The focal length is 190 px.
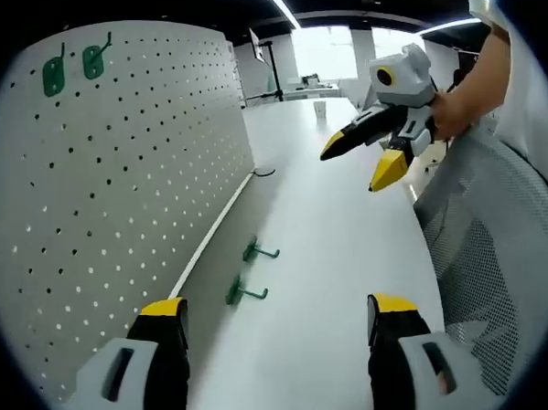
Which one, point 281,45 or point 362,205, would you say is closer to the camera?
point 362,205

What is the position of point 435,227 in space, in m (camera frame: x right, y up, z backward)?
(0.270, -0.037, -0.240)

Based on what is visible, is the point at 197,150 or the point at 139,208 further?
the point at 197,150

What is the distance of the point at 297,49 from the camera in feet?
12.82

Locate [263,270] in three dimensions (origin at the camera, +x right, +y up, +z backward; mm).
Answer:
(-15, -89, -251)

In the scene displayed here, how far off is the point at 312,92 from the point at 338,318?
3.62 meters

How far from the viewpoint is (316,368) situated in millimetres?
136

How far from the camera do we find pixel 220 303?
21.7cm

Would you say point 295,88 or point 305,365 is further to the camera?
point 295,88

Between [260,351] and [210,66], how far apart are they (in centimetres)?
44.8

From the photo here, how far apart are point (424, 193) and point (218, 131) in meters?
0.40

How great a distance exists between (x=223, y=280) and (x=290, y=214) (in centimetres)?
16.1

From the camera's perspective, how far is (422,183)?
5.242 ft

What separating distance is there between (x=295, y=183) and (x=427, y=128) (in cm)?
29.8

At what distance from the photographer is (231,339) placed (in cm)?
17.7

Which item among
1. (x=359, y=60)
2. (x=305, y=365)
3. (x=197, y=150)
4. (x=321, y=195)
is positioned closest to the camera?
(x=305, y=365)

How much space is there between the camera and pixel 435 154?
2001mm

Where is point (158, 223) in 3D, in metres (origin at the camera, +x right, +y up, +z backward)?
(-0.148, -0.023, -0.216)

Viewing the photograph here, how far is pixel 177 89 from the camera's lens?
222 mm

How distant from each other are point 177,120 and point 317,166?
33.7cm

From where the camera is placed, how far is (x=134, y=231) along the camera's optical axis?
178 mm

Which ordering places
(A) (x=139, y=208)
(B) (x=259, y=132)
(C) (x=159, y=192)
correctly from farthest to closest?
(B) (x=259, y=132)
(C) (x=159, y=192)
(A) (x=139, y=208)

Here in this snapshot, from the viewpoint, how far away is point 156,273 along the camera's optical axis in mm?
206
